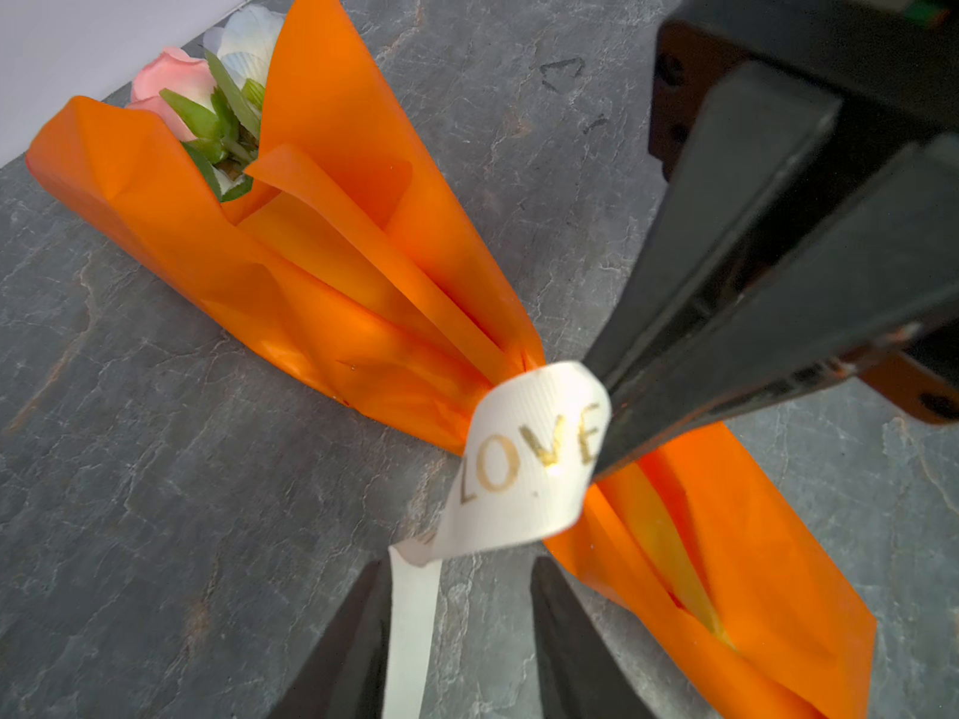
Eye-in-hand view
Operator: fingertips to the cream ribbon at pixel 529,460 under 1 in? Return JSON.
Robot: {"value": false}
